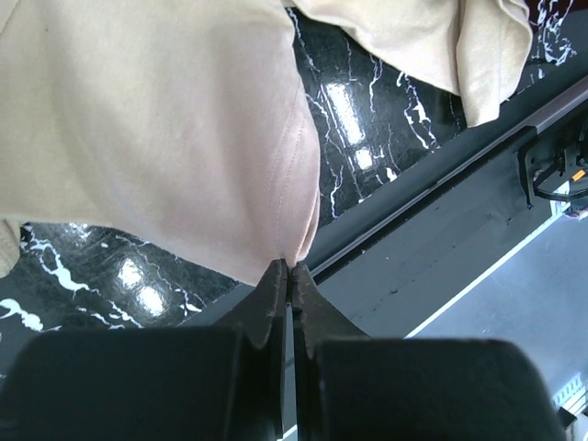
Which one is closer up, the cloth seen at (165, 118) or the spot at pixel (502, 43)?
the cloth seen at (165, 118)
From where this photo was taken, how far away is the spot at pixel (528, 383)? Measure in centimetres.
3.2 centimetres
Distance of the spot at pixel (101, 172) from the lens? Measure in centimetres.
19.9 centimetres
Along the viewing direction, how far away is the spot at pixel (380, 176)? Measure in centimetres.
30.1 centimetres
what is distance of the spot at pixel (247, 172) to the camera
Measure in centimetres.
18.6 centimetres
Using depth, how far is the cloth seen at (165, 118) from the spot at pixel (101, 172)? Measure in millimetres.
47 millimetres
